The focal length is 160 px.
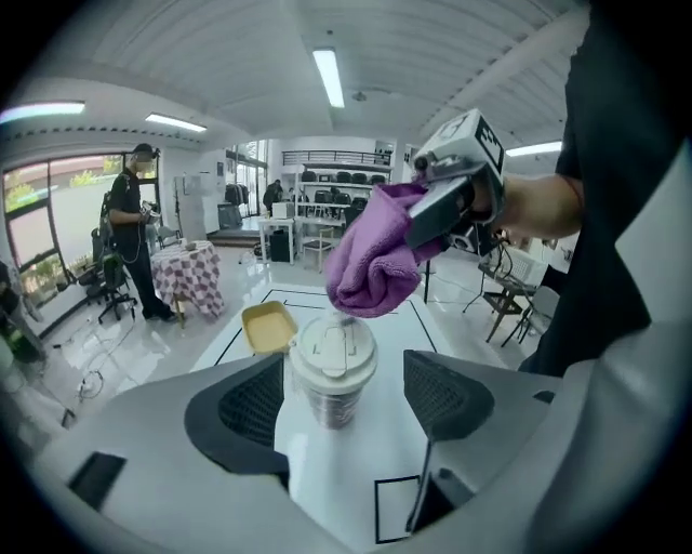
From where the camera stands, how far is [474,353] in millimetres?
1531

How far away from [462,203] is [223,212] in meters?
6.599

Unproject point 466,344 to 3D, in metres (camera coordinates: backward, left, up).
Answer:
(-1.647, -1.414, -0.800)

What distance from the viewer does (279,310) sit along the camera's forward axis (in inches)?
18.73

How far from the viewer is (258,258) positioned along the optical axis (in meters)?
3.172

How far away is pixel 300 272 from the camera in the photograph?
107.99 inches

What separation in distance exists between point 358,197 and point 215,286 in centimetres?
324.5

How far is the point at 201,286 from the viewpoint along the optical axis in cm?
123.9

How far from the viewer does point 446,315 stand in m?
2.119

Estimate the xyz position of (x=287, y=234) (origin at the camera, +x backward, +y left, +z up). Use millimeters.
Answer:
(-2899, 1154, 823)

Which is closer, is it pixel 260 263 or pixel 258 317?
pixel 258 317

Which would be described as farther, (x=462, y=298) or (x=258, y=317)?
(x=462, y=298)

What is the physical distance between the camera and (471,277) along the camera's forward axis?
3378 millimetres

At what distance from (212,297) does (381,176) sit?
12.572 feet

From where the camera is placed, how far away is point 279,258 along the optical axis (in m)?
3.020

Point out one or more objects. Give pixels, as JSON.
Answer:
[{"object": "drink container", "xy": [330, 366]}, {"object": "cloth", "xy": [374, 259]}]

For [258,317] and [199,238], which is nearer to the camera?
[258,317]

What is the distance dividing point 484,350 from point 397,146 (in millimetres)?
4570
